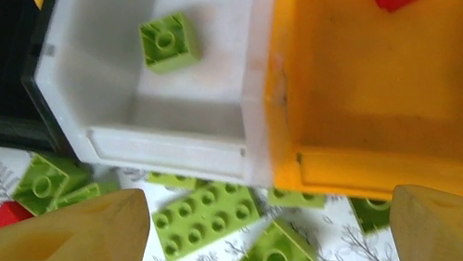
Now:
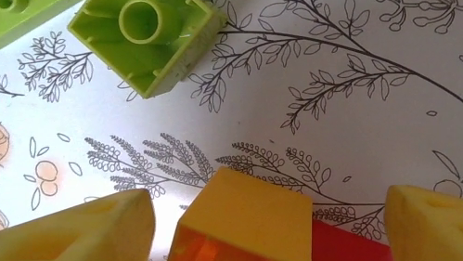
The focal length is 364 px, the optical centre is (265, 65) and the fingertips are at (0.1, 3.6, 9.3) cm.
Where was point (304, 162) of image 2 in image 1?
out of view
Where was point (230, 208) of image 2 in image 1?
out of view
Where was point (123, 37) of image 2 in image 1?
out of view
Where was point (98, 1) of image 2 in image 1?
[253, 250]
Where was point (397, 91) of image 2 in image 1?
out of view
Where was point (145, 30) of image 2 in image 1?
out of view
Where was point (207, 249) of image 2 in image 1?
out of view
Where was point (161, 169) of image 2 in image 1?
out of view
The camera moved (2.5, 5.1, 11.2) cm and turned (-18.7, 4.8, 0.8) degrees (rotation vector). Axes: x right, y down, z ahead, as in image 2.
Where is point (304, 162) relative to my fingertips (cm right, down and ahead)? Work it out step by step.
In image 1: out of view, so can't triangulate
Estimated depth: about 12.0 cm
Right of the camera = (x - centre x) * depth / focal length = (304 - 265) * 12.0 / 364 = 1.3 cm
Down from the camera = (y - centre y) * depth / focal length = (162 - 65) * 12.0 / 364 = 3.2 cm
Offset = (right, down, depth) - fingertips = (1.3, 3.2, 12.0) - (0.1, 3.6, 9.3) = (1.2, -0.4, 2.7) cm
Between the fingers? no
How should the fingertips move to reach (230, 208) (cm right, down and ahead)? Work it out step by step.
In image 1: out of view, so can't triangulate
Estimated depth: about 9.4 cm
Right of the camera = (x - centre x) * depth / focal length = (230 - 265) * 9.4 / 364 = -0.9 cm
Down from the camera = (y - centre y) * depth / focal length = (208 - 65) * 9.4 / 364 = 3.7 cm
Offset = (right, down, depth) - fingertips = (-0.9, 3.7, 9.4) - (0.1, 3.6, 9.3) = (-1.0, 0.1, 0.1) cm
Between the fingers? yes
